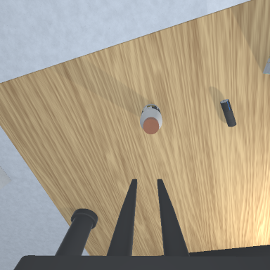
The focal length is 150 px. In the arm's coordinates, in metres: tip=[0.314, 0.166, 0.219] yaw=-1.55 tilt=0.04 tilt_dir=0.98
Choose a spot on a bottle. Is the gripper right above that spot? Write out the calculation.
Bottle: pixel (150, 118)
Spot straight below the gripper: (149, 121)
Error right in the picture ~ 0.002 m
Error up in the picture ~ 0.005 m
Picture right, in the arm's axes = (cos(yaw), sin(yaw)) = (cos(-1.55), sin(-1.55)) = (0.021, -1.000)
Picture up, in the arm's axes = (-sin(yaw), cos(yaw)) = (1.000, 0.021)
Move = error right * picture right + error up * picture up = 0.002 * (0.021, -1.000) + 0.005 * (1.000, 0.021) = (0.005, -0.002) m
Goal = tip + move = (0.314, 0.166) + (0.005, -0.002) = (0.319, 0.164) m
Length of the move = sqrt(0.005**2 + (-0.002)**2) = 0.005 m
Lined up (within 0.02 m)? 0.005 < 0.02, so yes
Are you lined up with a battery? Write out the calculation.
Battery: pixel (228, 112)
Spot straight below the gripper: (149, 121)
Error right in the picture ~ 0.178 m
Error up in the picture ~ -0.005 m, ignoring height (the point only appears above the landing spot because of the viewpoint)
Picture right, in the arm's axes = (cos(yaw), sin(yaw)) = (cos(-1.55), sin(-1.55)) = (0.021, -1.000)
Picture up, in the arm's axes = (-sin(yaw), cos(yaw)) = (1.000, 0.021)
Move = error right * picture right + error up * picture up = 0.178 * (0.021, -1.000) + (-0.005) * (1.000, 0.021) = (-0.001, -0.178) m
Goal = tip + move = (0.314, 0.166) + (-0.001, -0.178) = (0.313, -0.012) m
Length of the move = sqrt((-0.001)**2 + (-0.178)**2) = 0.178 m
Lined up (within 0.02 m)? 0.178 >= 0.02, so no
